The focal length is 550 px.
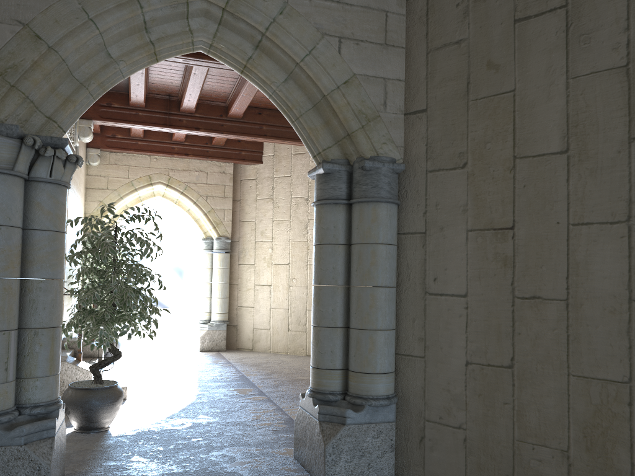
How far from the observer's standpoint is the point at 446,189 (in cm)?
294

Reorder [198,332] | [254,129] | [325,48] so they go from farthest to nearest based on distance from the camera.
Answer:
[198,332] > [254,129] > [325,48]

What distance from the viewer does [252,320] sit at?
8.58 metres

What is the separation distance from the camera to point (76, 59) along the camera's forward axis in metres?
2.61

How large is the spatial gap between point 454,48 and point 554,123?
0.73m

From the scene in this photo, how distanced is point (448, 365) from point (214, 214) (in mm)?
6197

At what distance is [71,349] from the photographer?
5.83 metres

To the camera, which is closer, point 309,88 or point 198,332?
point 309,88

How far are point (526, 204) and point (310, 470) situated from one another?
1.82m

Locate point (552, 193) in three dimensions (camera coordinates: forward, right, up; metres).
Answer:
(2.55, 1.09, 0.33)

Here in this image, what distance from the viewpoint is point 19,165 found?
2.48 meters

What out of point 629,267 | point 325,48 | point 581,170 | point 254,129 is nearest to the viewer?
point 629,267

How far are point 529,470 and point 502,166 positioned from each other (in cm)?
146

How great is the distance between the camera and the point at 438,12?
9.91 ft

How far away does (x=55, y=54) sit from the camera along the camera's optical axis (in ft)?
8.23

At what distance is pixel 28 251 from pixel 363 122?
71.0 inches

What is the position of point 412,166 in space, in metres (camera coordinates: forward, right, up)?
(3.10, 0.53, 0.55)

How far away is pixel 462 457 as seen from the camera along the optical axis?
9.20ft

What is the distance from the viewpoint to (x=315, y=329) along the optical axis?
3097mm

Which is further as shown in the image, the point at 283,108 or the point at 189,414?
the point at 189,414

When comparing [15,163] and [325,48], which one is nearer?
[15,163]

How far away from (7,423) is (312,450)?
1.50 metres

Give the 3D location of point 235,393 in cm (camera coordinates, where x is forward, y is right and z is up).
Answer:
(524, -78, -124)
